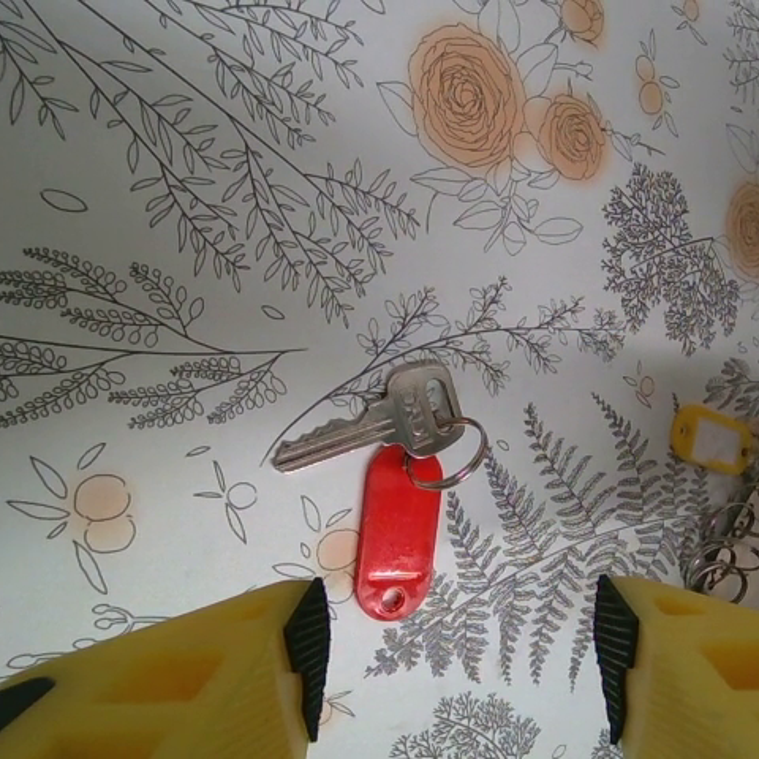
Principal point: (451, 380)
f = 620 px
The silver key's position minus the fingertip position, in camera axes x right, y down, z forward, units of cm: what is it?
=> (-2.4, -2.3, 6.8)
